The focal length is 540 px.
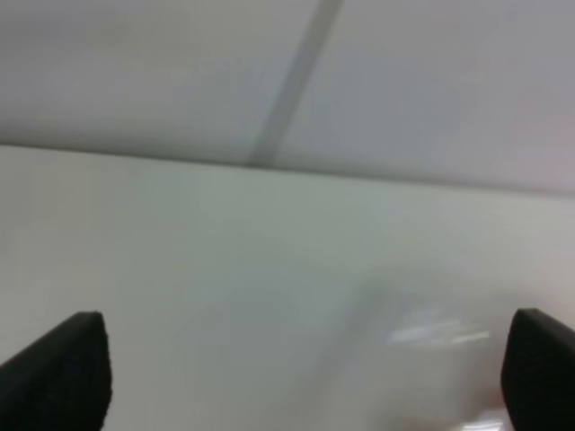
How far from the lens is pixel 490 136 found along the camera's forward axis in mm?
437

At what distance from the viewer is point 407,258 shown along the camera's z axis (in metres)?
0.378

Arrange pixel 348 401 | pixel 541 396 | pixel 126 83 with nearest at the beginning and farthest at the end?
pixel 541 396 → pixel 348 401 → pixel 126 83

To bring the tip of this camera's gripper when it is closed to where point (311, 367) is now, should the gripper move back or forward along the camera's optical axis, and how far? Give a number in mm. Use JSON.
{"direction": "forward", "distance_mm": 192}

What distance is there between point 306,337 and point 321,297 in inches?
1.19

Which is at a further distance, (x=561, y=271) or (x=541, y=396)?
(x=561, y=271)

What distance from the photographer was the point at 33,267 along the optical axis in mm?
336

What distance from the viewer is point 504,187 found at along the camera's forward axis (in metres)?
0.485

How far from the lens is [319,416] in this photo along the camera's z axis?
299 millimetres

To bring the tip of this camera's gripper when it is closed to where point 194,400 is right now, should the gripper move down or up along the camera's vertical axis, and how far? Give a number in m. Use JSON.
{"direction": "down", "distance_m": 0.068}

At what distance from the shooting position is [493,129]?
1.414 feet

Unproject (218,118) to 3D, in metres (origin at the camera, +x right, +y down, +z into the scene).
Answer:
(-0.060, -0.083, 0.448)

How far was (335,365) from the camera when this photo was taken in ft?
1.042

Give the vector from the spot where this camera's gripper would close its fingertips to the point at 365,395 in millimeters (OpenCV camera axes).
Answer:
(38, 70, 185)

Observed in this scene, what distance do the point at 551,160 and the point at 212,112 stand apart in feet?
0.921

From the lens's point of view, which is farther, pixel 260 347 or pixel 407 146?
pixel 407 146

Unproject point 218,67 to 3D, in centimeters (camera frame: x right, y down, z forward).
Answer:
(-5.5, -11.2, 40.6)

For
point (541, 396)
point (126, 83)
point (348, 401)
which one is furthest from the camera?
point (126, 83)

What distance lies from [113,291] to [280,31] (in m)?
0.202

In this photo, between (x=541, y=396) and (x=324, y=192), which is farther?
(x=324, y=192)

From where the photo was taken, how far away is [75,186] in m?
0.383

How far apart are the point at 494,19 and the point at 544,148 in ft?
0.444

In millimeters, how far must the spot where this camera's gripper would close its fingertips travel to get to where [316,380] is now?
198

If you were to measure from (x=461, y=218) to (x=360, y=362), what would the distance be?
0.493 ft

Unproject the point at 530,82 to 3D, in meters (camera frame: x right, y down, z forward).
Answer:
(0.169, -0.097, 0.391)

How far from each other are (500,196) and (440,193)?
0.049 m

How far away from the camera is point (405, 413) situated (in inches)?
12.00
